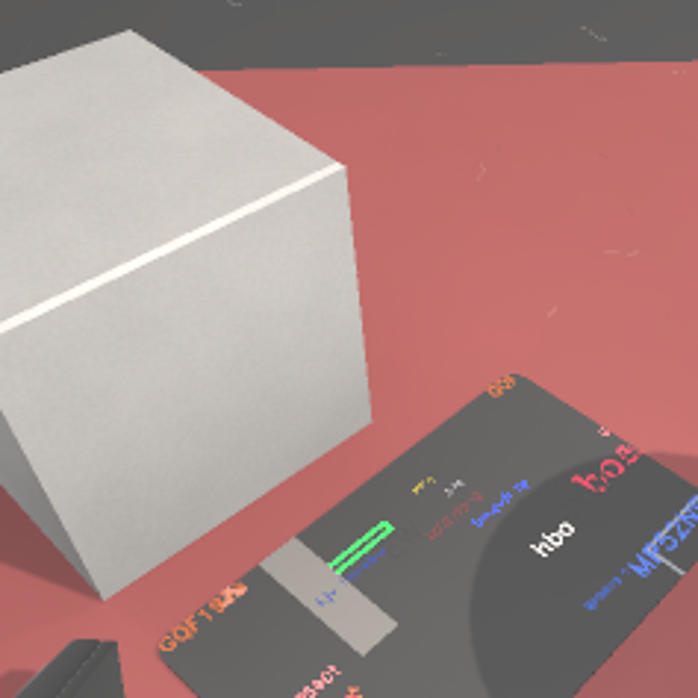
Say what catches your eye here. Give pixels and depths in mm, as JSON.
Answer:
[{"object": "card", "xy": [446, 602], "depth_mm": 150}, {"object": "cube", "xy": [107, 290], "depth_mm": 128}]

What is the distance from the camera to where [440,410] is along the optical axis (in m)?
0.183

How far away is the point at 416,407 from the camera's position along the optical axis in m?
0.184

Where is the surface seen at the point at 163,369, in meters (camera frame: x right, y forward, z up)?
(-0.026, 0.140, -0.003)

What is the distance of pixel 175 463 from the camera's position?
15.2 cm

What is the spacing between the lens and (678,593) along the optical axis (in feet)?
0.482

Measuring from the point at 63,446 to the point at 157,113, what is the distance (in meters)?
0.054

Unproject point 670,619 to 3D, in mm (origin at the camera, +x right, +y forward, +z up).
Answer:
(52, 144, -44)

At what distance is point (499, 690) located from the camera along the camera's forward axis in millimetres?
137

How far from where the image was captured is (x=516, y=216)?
228 mm

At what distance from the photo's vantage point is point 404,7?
0.313 m

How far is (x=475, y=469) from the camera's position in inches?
6.68
